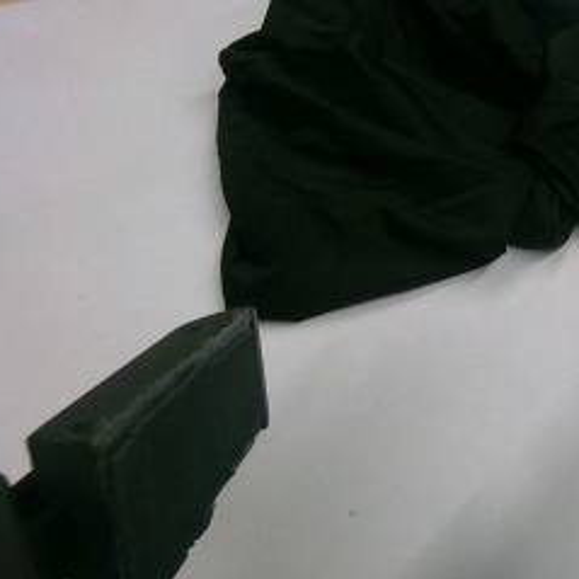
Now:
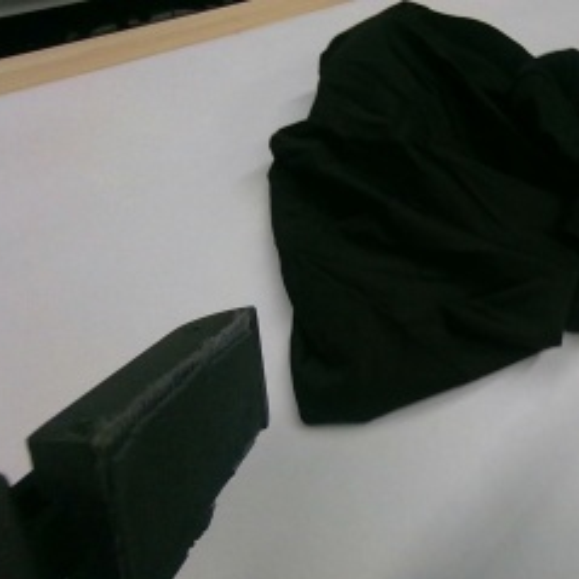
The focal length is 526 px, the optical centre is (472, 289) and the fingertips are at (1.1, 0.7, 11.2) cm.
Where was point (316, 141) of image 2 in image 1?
[265, 54]
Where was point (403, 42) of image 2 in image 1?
out of view
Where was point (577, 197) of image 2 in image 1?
[531, 108]
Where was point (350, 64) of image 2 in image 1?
out of view
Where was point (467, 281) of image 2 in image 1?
[413, 189]
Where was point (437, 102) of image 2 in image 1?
[392, 17]
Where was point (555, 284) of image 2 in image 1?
[503, 189]
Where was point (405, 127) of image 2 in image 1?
[356, 37]
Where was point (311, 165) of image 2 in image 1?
[258, 76]
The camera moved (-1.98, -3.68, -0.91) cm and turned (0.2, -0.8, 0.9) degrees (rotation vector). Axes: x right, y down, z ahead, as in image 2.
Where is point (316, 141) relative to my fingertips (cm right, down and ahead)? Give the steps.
Match in image 1: (265, 54)
Lens distortion: small
Corrected for the turn = (265, 54) rotated by (-0.2, 0.8, -0.9) degrees = (270, 61)
Disparity in y = 61 − 141 = -80 px
Pixels from centre = 61 − 289 = -228 px
Depth = (focal length × move down − pixels from centre × move ahead) / disparity = (526 × (-3.68) − (-228) × (-0.91)) / (-80) = (-1935.68 − 207.48) / (-80) = -2143.16 / (-80) = 26.8 cm
Right of the camera = (x − centre x) × depth / focal length = (316 − 472) × 26.8 / 526 = -7.9 cm
Down from the camera = (y − centre y) × depth / focal length = (141 − 289) × 26.8 / 526 = -7.5 cm
From the fingertips = (right, down, depth) − fingertips = (-7.9, -7.5, 26.8) − (1.1, 0.7, 11.2) = (-9.0, -8.2, 15.6) cm
Between the fingers? no
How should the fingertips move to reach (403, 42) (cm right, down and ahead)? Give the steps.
Match in image 1: out of view, so can't triangulate
Estimated depth ≈ 27.7 cm
Right of the camera = (x − centre x) × depth / focal length = (403 − 472) × 27.7 / 526 = -3.6 cm
Down from the camera = (y − centre y) × depth / focal length = (42 − 289) × 27.7 / 526 = -13.0 cm
From the fingertips = (right, down, depth) − fingertips = (-3.6, -13.0, 27.7) − (1.1, 0.7, 11.2) = (-4.7, -13.7, 16.5) cm
Between the fingers? no
